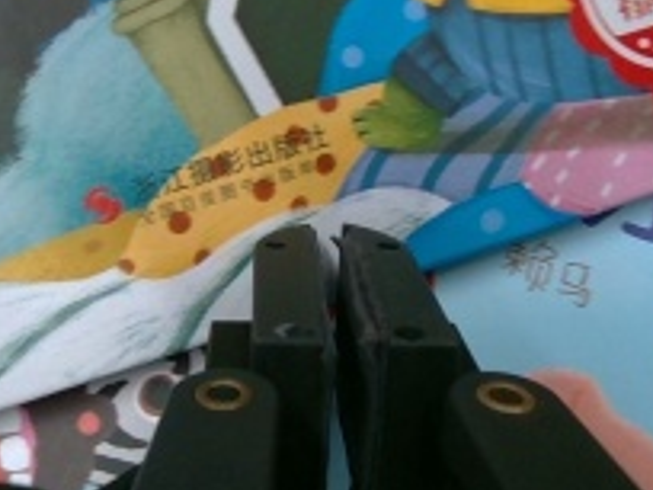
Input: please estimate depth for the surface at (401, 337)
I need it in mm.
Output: ~72 millimetres
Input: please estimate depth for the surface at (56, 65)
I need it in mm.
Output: ~96 millimetres
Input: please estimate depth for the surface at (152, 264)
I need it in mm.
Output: ~97 millimetres
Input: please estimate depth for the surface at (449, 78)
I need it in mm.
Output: ~106 millimetres
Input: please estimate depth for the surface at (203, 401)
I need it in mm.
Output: ~63 millimetres
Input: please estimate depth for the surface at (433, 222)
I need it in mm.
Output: ~104 millimetres
